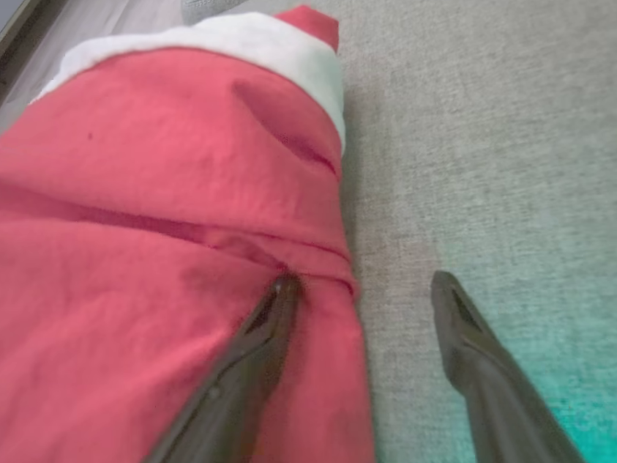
- distance between the cushion at [584, 146] and the surface at [615, 353]: 2 inches
- 3D distance between the surface at [451, 61] and the surface at [476, 220]: 3 inches
- the surface at [608, 182] / the surface at [365, 228] distance: 3 inches
- camera-to-cushion at [584, 146] distance: 4 inches
- the surface at [615, 347] or the surface at [476, 220] in front: the surface at [615, 347]
- depth offset the surface at [451, 61] relative to the surface at [608, 182]: 2 inches
- front-most of the surface at [566, 383], the surface at [365, 228]: the surface at [566, 383]
- the surface at [615, 353] distance to camera: 3 inches
